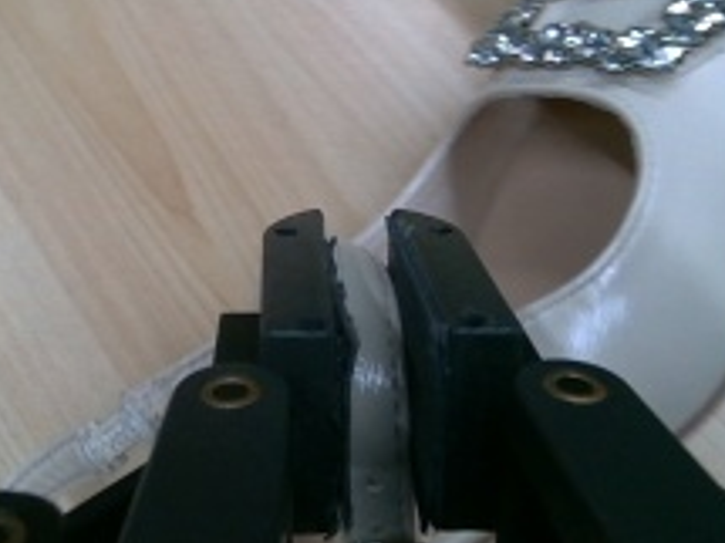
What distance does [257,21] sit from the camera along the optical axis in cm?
21.2

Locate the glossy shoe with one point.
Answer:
(665,271)

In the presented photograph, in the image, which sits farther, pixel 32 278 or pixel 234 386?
pixel 32 278

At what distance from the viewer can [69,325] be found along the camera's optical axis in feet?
0.627

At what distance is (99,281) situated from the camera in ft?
0.636

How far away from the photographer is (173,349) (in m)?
0.193

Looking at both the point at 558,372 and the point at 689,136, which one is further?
the point at 689,136

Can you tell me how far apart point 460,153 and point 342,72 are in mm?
47

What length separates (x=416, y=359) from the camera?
85 mm

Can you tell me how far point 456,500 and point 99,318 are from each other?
139 mm

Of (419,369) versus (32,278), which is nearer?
(419,369)

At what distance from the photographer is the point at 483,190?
0.629 ft

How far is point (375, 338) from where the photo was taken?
0.304ft

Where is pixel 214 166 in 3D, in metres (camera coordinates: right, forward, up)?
(-0.042, 0.203, 0.029)

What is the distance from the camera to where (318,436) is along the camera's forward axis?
0.080 metres

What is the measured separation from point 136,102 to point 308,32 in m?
0.055

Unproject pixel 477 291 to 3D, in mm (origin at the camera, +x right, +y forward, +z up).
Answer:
(13, 86, -2)

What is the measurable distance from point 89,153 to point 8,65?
0.037 metres
